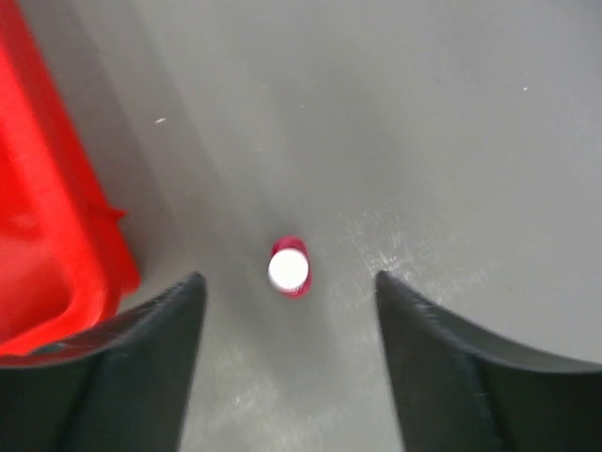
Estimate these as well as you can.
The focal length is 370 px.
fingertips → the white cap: 0.019 m.
